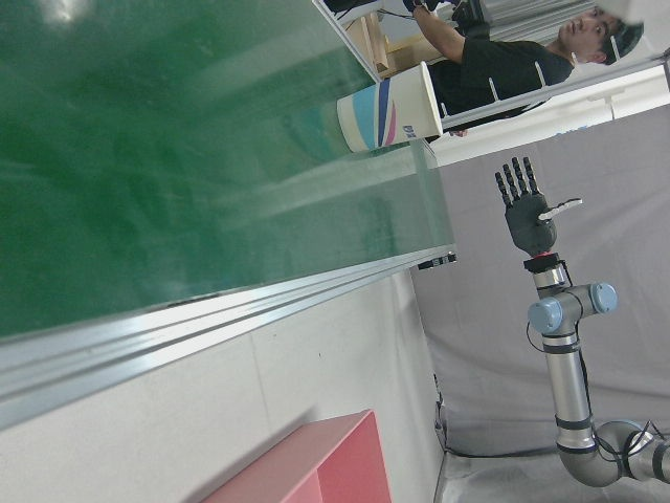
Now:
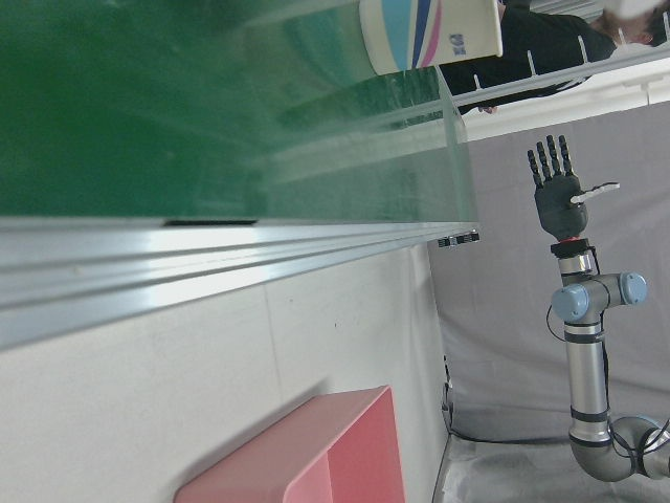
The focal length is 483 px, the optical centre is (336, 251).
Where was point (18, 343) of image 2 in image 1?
[60, 404]
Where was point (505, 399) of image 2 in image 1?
[496, 413]
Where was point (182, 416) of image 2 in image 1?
[177, 452]
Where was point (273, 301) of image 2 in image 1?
[257, 337]
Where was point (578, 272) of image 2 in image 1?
[552, 286]
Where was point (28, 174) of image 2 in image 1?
[60, 294]
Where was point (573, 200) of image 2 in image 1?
[541, 217]
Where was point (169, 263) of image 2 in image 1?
[155, 336]
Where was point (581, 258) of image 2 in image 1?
[553, 271]
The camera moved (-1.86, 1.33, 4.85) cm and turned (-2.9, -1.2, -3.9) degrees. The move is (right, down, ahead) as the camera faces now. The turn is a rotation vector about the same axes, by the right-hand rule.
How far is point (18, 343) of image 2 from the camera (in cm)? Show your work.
Same point in image 1: (60, 404)
Lens distortion: small
Corrected for the turn = (60, 404) rotated by (2.9, 1.2, 3.9) degrees = (68, 358)
Shift in x = 68 - 18 = 50 px
Pixels from centre = 68 - 336 = -268 px
Depth = (focal length * move right - pixels from centre * move ahead) / shift = (483 * (-1.86) - (-268) * 4.85) / 50 = (-898.38 - (-1299.8)) / 50 = 401.42 / 50 = 8.0 cm
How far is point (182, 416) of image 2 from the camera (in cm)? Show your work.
Same point in image 1: (177, 452)
Lens distortion: small
Corrected for the turn = (177, 452) rotated by (2.9, 1.2, 3.9) degrees = (179, 412)
Shift in y = 412 - 416 = -4 px, too small to triangulate
Depth ~ 40.1 cm
